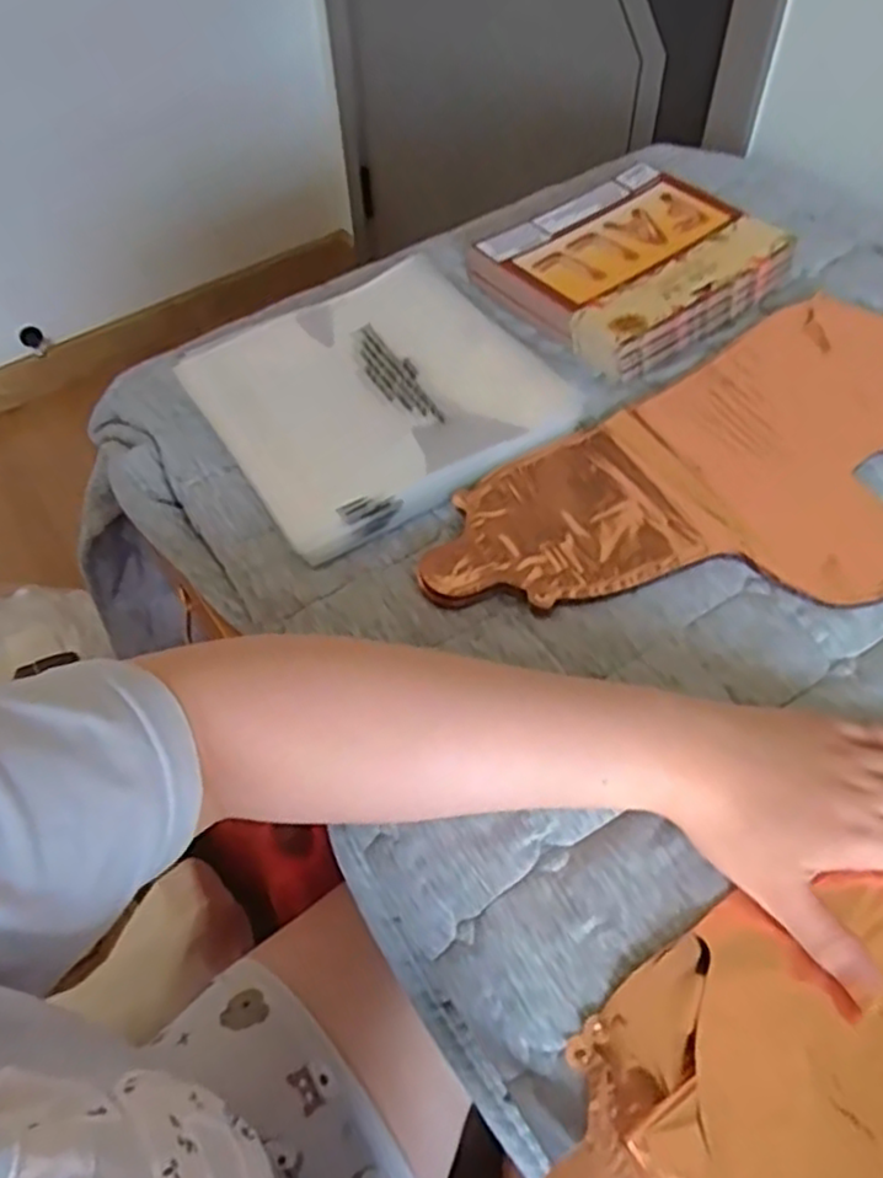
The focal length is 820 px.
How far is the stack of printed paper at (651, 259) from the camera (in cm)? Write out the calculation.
Edge pixels: (468, 266), (792, 237)
Actual size ≈ 25.4 cm
Size in pixels = √((792 − 468)² + (266 − 237)²) = 325 px
Distance from the camera = focal length × actual size ÷ size in pixels = 820 × 25.4 ÷ 325 = 64.1 cm
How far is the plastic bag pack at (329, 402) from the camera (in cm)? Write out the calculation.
Edge pixels: (267, 510), (541, 359)
Actual size ≈ 21.6 cm
Size in pixels = √((541 − 267)² + (510 − 359)²) = 313 px
Distance from the camera = focal length × actual size ÷ size in pixels = 820 × 21.6 ÷ 313 = 56.6 cm
